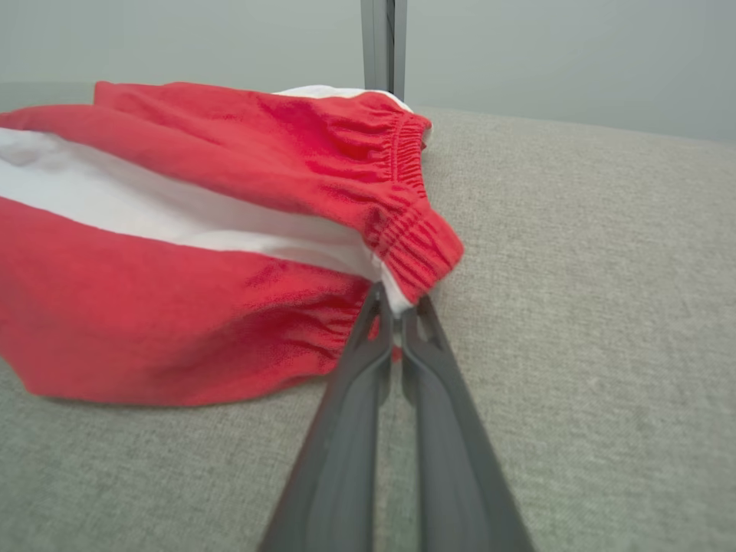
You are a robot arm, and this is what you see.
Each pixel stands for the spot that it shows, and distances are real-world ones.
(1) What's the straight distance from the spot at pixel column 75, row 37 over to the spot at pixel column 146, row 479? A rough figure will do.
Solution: Approx. 92 cm
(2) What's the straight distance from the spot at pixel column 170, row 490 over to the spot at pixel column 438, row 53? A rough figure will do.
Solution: Approx. 62 cm
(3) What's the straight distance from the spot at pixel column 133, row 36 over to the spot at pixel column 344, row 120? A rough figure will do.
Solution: Approx. 71 cm
